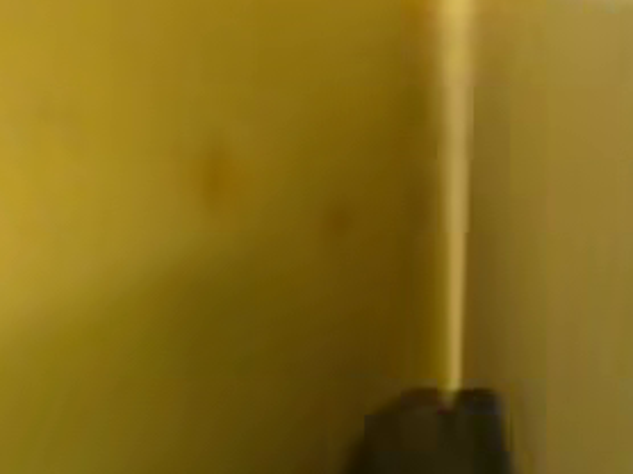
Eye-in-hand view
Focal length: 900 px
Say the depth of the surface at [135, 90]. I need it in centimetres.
7.0 centimetres or so.
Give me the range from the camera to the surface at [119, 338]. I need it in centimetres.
Roughly 7.0 centimetres from the viewpoint.
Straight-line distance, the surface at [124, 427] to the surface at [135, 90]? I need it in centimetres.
roughly 2.6 centimetres
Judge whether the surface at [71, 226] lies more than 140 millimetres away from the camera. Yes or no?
no
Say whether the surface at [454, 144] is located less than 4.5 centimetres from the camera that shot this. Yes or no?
no
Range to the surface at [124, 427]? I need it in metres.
0.070 metres from the camera.
